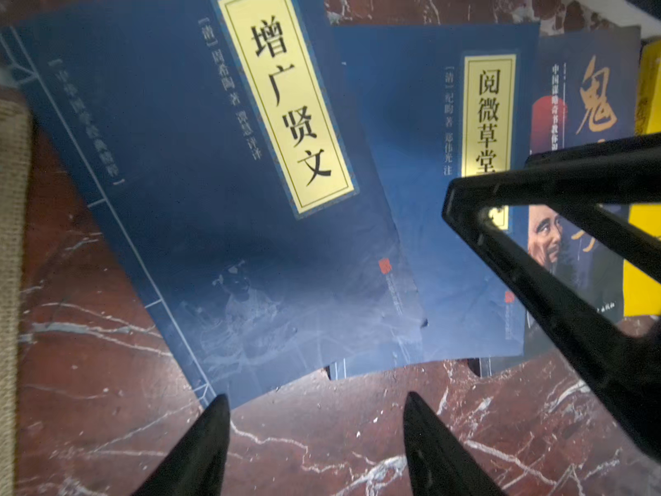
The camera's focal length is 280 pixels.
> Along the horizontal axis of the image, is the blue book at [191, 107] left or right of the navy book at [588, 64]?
Left
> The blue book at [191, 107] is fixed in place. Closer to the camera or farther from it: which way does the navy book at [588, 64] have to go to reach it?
Closer
